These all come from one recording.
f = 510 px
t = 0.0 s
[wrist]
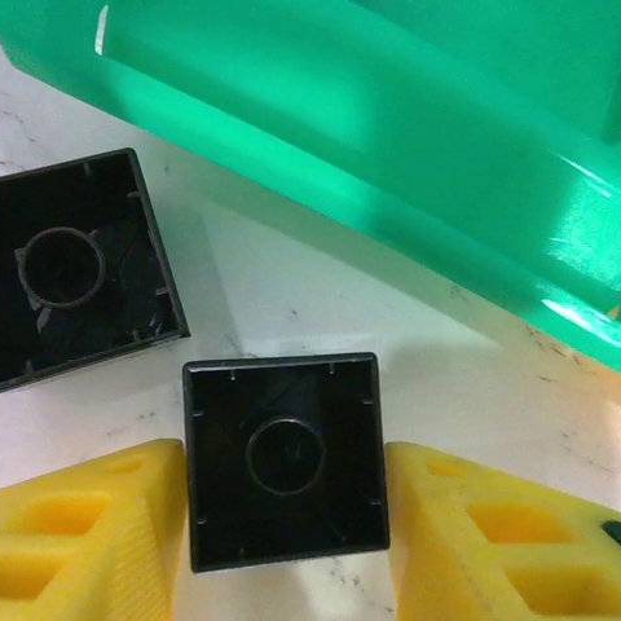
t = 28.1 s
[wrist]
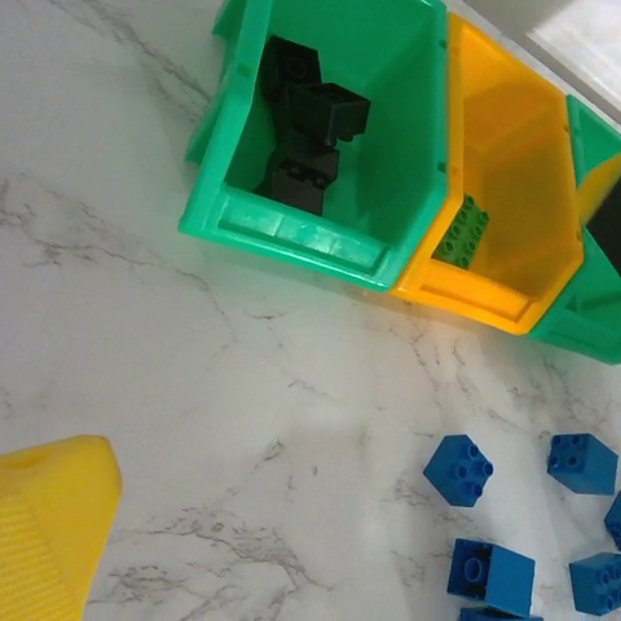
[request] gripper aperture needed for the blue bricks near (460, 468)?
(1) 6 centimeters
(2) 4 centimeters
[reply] 2
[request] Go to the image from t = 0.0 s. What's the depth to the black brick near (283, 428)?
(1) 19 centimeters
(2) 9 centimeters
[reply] 2
